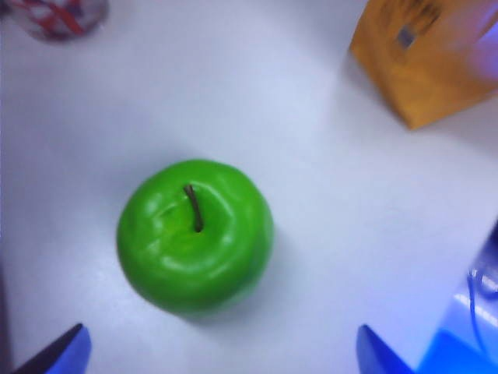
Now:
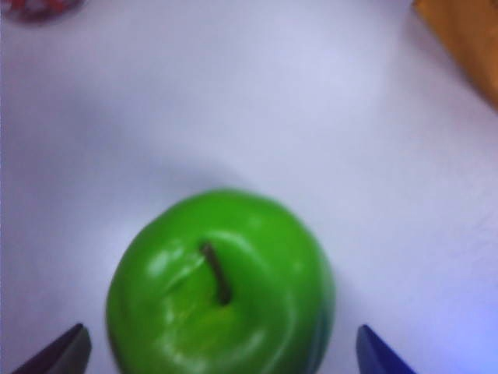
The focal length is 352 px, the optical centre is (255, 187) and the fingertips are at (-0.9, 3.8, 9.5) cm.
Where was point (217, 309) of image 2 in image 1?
[193, 233]
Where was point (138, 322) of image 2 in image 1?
[140, 233]
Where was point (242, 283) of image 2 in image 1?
[211, 215]
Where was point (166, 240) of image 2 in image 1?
[161, 185]
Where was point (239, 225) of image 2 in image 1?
[210, 179]
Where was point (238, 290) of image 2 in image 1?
[208, 220]
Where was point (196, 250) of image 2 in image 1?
[182, 190]
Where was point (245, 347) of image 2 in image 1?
[209, 254]
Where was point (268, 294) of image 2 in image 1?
[228, 223]
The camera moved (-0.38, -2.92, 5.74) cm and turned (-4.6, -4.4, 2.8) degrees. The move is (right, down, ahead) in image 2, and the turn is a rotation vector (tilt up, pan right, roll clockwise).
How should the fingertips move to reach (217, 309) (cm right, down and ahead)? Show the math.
In image 1: (193, 233)
Lens distortion: small
Without the rotation = (193, 233) rotated by (4.6, 4.4, -2.8) degrees = (222, 206)
Parallax in y = 206 − 309 = -103 px
Pixels from centre = 206 − 187 = 19 px
Depth = (focal length × move down − pixels from centre × move ahead) ÷ parallax = (352 × (-2.92) − 19 × 5.74) ÷ (-103) = (-1027.84 − 109.06) ÷ (-103) = -1136.9 ÷ (-103) = 11.0 cm
Right of the camera = (x − centre x) × depth ÷ focal length = (217 − 255) × 11.0 ÷ 352 = -1.2 cm
Down from the camera = (y − centre y) × depth ÷ focal length = (309 − 187) × 11.0 ÷ 352 = 3.8 cm
From the fingertips = (right, down, depth) − fingertips = (-1.2, 3.8, 11.0) − (-0.9, 3.8, 9.5) = (-0.3, 0.0, 1.5) cm
Between the fingers? maybe
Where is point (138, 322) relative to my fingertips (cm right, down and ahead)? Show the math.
In image 1: (140, 233)
Lens distortion: small
Without the rotation = (140, 233) rotated by (4.6, 4.4, -2.8) degrees = (172, 209)
Parallax in y = 209 − 322 = -113 px
Pixels from centre = 209 − 187 = 22 px
Depth = (focal length × move down − pixels from centre × move ahead) ÷ parallax = (352 × (-2.92) − 22 × 5.74) ÷ (-113) = (-1027.84 − 126.28) ÷ (-113) = -1154.12 ÷ (-113) = 10.2 cm
Right of the camera = (x − centre x) × depth ÷ focal length = (138 − 255) × 10.2 ÷ 352 = -3.4 cm
Down from the camera = (y − centre y) × depth ÷ focal length = (322 − 187) × 10.2 ÷ 352 = 3.9 cm
From the fingertips = (right, down, depth) − fingertips = (-3.4, 3.9, 10.2) − (-0.9, 3.8, 9.5) = (-2.5, 0.1, 0.7) cm
Between the fingers? maybe
